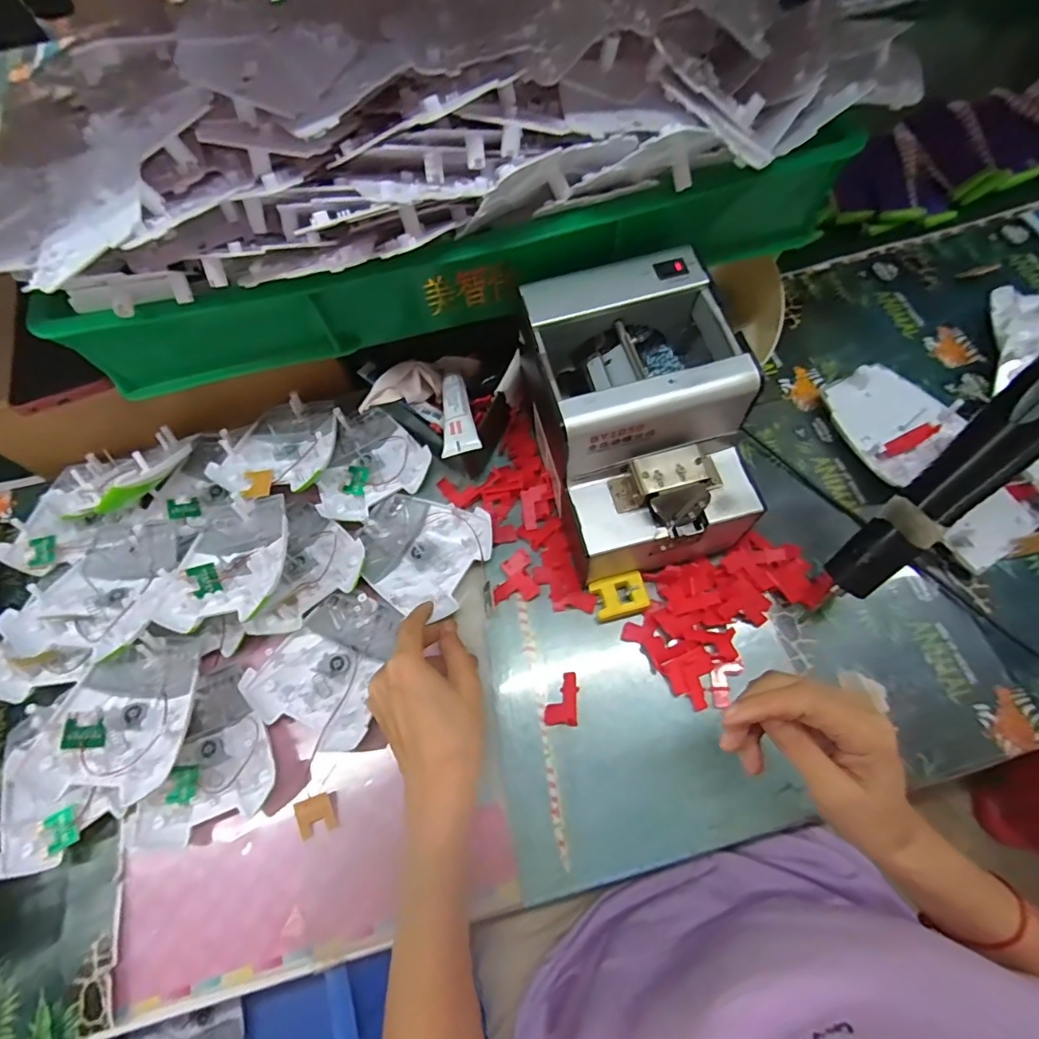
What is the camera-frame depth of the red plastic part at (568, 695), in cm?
38.7
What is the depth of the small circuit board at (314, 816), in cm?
36.3
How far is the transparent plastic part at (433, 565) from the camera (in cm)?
41.9
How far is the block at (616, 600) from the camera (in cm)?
40.1
